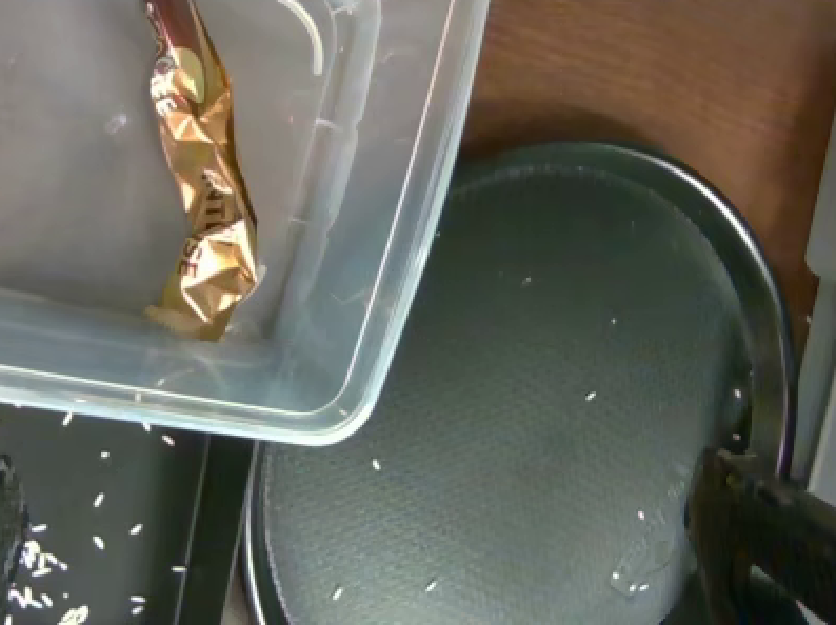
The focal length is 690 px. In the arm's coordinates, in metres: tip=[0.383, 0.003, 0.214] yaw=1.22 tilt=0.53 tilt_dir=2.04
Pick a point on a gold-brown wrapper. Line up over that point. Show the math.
Gold-brown wrapper: at (213, 280)
Spot straight below the gripper: (179, 294)
Gap right in the picture ~ 0.013 m
Gap up in the picture ~ 0.006 m
Picture right, in the arm's axes = (cos(yaw), sin(yaw)) = (cos(1.22), sin(1.22)) = (0.344, 0.939)
Picture up, in the arm's axes = (-sin(yaw), cos(yaw)) = (-0.939, 0.344)
Move = gap right * picture right + gap up * picture up = 0.013 * (0.344, 0.939) + 0.006 * (-0.939, 0.344) = (-0.001, 0.014) m
Target = tip + move = (0.383, 0.003) + (-0.001, 0.014) = (0.382, 0.017) m
Length of the move = sqrt((-0.001)**2 + 0.014**2) = 0.014 m
Lined up before moving (within 0.02 m)? 0.014 < 0.02, so yes
